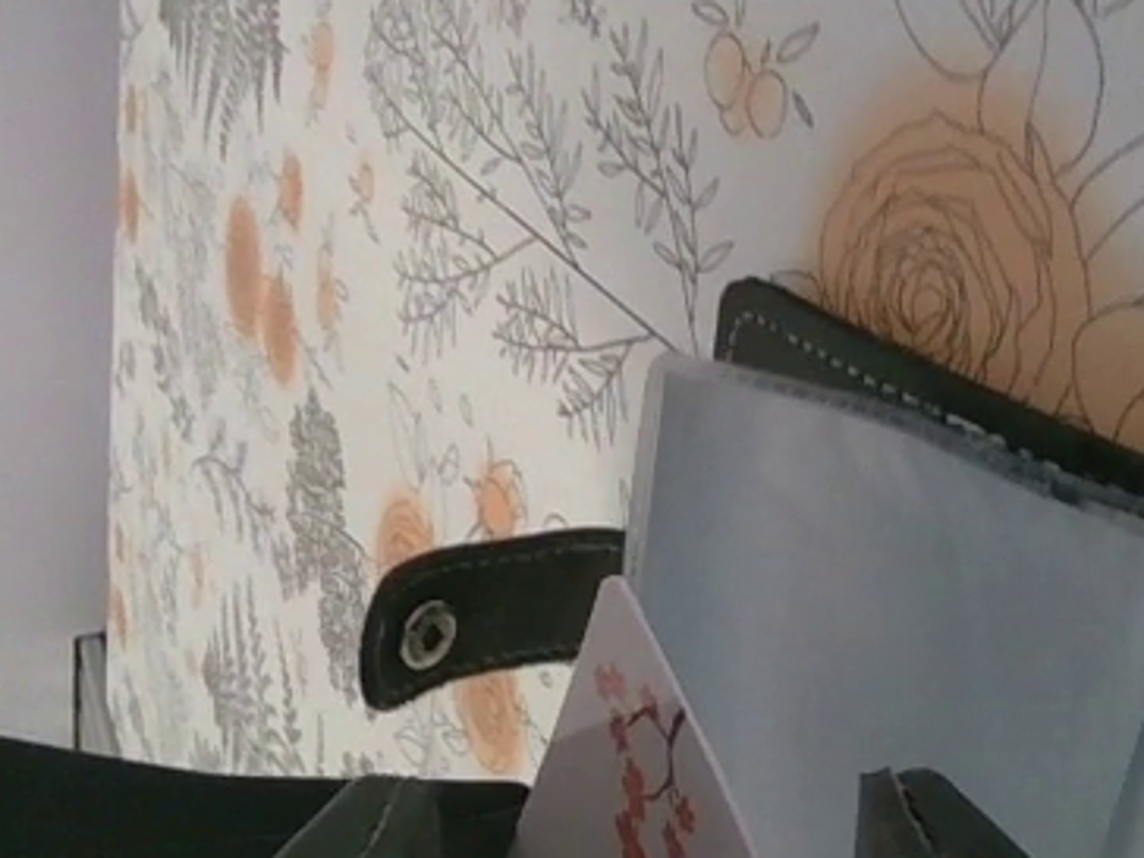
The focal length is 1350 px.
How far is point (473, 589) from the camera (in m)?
0.184
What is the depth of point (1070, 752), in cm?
12.5
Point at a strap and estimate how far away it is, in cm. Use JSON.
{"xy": [488, 601], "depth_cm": 18.6}
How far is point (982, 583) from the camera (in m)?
0.132
